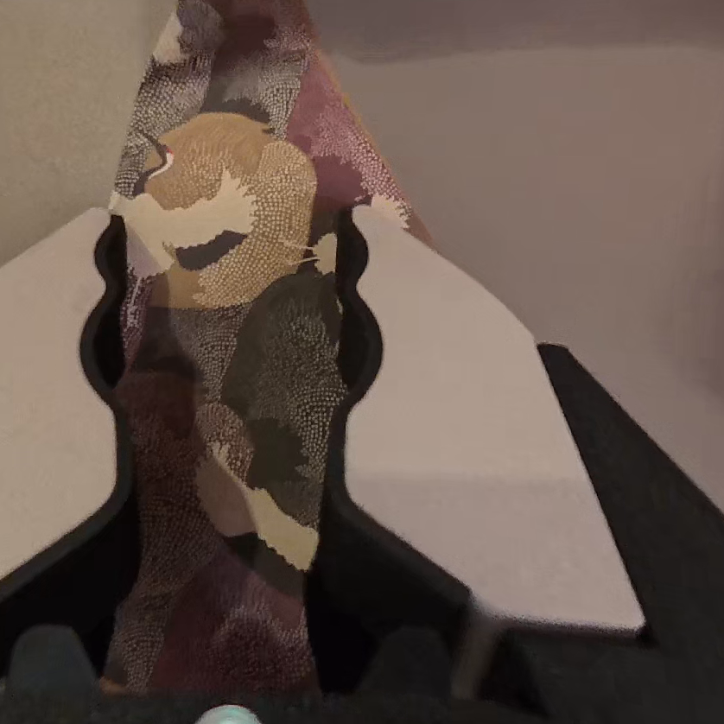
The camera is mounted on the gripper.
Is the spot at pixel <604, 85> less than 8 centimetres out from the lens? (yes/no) No
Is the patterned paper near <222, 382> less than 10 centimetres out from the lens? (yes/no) No
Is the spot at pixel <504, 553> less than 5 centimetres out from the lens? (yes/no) No
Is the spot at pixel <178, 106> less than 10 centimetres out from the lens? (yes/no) No
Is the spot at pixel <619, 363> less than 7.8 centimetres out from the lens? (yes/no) No
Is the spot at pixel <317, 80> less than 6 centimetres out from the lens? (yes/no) No
